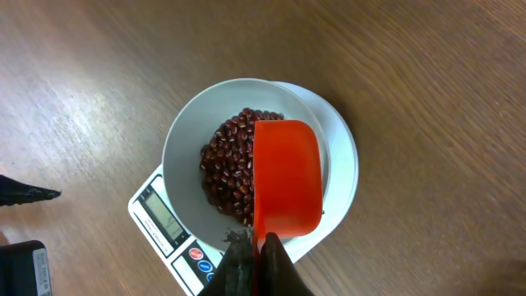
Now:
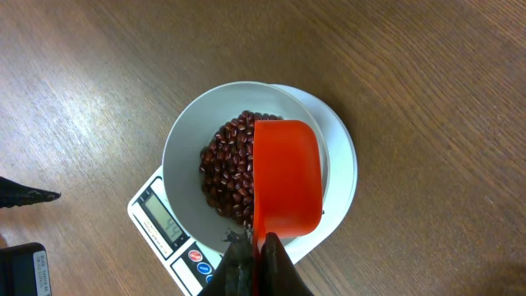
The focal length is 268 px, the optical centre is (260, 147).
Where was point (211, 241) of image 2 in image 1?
[212, 239]
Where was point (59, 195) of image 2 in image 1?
[59, 193]
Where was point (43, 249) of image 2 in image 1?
[43, 247]
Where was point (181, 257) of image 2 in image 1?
[181, 255]
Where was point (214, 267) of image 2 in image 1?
[215, 265]
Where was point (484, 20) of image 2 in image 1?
[486, 16]
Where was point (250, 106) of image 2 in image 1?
[250, 103]
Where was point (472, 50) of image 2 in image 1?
[474, 46]
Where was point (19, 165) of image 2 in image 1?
[19, 164]
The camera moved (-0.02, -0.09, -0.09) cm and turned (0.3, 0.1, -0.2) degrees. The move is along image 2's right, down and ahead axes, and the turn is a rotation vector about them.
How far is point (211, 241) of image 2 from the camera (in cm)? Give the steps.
In image 1: (212, 239)
Lens distortion: small
With the camera's turn undone = (212, 239) rotated by (-0.3, -0.1, 0.2) degrees = (211, 240)
Disparity in y = 240 - 241 = -1 px, too small to triangulate
Estimated depth ≈ 18.9 cm
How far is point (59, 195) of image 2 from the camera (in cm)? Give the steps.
In image 1: (59, 193)
Lens distortion: small
With the camera's turn undone = (59, 193) rotated by (-0.3, -0.1, 0.2) degrees = (58, 194)
Disparity in x = 58 - 59 = -1 px, too small to triangulate
Estimated depth ≈ 23.2 cm
